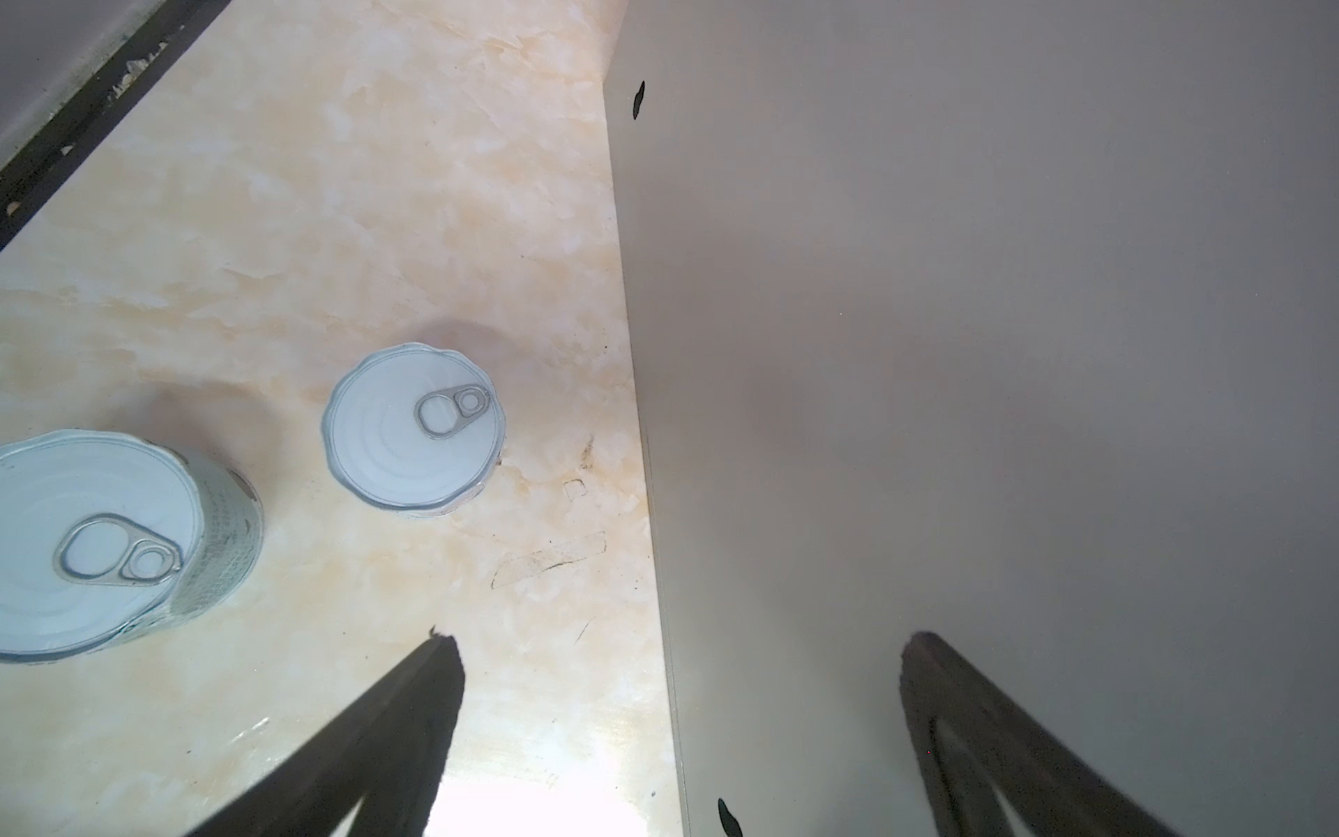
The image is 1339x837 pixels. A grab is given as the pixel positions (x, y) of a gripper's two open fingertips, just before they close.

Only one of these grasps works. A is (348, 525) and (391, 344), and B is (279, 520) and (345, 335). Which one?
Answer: A

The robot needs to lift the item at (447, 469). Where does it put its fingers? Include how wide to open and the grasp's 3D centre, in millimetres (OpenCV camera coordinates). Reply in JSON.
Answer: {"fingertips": [[326, 484], [508, 402]], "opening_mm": 90, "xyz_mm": [-130, 20, 241]}

